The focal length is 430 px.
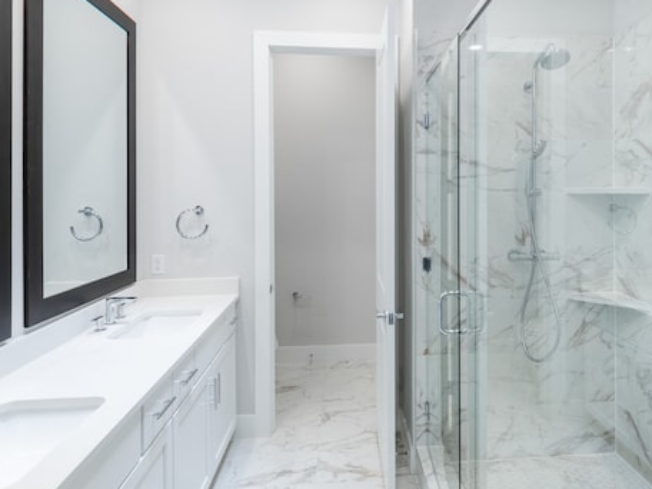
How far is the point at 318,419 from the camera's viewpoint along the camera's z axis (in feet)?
9.20

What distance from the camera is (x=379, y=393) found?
2.41 metres

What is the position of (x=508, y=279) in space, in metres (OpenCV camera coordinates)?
(0.65, 0.12, 1.52)

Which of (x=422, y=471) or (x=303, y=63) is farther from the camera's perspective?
(x=303, y=63)

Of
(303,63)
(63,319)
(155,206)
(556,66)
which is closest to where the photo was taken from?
(556,66)

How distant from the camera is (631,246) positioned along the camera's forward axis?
1392 mm

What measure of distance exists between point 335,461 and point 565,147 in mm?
1907

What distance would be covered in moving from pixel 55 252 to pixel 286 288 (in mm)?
2259

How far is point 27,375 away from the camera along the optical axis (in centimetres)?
146

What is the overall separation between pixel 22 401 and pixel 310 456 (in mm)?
1555

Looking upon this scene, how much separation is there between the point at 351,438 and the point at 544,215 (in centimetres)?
179

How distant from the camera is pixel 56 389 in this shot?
1316 millimetres

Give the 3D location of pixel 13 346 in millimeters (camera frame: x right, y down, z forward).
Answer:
(-1053, 345, 1506)

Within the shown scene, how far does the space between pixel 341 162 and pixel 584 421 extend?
285 centimetres

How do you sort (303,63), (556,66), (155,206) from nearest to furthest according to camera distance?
(556,66) < (155,206) < (303,63)

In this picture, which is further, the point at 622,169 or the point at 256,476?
the point at 256,476

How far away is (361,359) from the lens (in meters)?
3.87

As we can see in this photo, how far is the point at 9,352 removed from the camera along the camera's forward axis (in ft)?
4.86

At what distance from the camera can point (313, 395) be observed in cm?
318

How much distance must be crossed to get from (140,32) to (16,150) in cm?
134

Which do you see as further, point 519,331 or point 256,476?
point 256,476

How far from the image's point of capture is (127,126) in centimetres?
242

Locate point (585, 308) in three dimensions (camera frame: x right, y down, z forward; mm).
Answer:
(858, 210, 1405)
